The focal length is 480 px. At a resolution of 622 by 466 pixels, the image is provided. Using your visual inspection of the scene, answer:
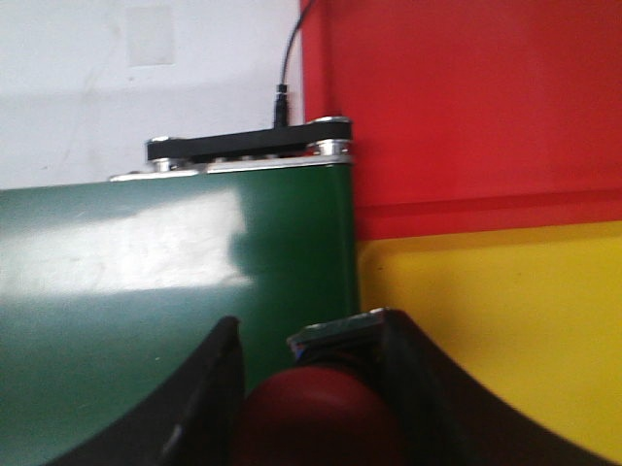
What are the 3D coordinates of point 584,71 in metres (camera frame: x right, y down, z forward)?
(0.202, -0.110, 0.353)

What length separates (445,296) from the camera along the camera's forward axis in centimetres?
32.7

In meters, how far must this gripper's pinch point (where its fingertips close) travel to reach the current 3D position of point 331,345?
0.02

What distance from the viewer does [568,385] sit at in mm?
331

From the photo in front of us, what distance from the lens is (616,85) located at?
0.35 m

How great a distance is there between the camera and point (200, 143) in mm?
272

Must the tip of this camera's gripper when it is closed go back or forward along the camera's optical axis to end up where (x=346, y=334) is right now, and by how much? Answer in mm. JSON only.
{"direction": "forward", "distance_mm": 23}

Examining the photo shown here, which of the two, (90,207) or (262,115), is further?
(262,115)

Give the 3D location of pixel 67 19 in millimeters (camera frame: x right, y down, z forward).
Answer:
(-162, -136, 325)

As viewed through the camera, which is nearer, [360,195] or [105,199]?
[105,199]

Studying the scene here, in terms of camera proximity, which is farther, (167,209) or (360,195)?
(360,195)

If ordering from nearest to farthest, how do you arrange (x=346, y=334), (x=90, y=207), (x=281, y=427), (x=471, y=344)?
(x=281, y=427) → (x=346, y=334) → (x=90, y=207) → (x=471, y=344)

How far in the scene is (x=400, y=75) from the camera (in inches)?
13.34

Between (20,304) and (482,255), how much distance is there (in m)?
0.28

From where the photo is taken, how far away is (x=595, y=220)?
311mm

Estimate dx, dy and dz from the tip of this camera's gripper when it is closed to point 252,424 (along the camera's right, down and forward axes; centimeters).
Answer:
(-1.4, 0.9, -2.0)

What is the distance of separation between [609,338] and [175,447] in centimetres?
35.8

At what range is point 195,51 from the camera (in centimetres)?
33.0

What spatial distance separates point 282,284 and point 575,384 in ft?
0.74

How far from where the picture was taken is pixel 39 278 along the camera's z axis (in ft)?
0.80

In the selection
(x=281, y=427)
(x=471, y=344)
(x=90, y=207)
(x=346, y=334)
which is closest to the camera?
(x=281, y=427)

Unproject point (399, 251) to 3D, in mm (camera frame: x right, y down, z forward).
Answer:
(62, 20, 322)

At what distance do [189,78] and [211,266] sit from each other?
5.78 inches

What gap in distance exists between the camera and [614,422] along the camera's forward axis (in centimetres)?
33.1

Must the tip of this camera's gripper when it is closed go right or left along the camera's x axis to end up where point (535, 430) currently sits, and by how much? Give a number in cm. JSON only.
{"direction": "right", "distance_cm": 2.9}

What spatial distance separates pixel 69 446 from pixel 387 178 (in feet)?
0.79

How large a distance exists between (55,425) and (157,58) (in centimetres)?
23.1
